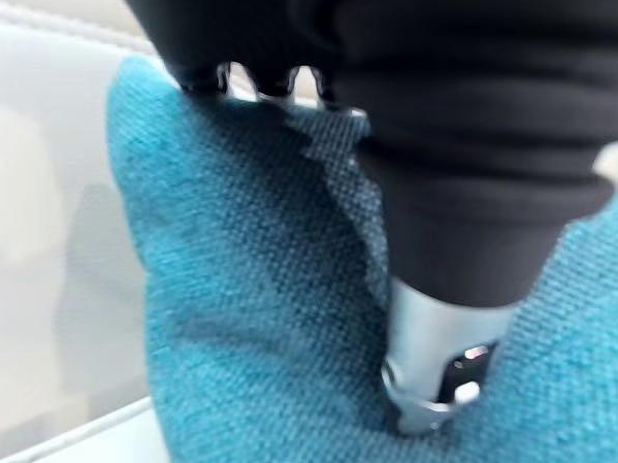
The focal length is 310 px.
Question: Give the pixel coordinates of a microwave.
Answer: microwave not visible

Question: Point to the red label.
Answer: red label not visible

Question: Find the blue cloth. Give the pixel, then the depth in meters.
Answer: <253, 319>, 0.089 meters

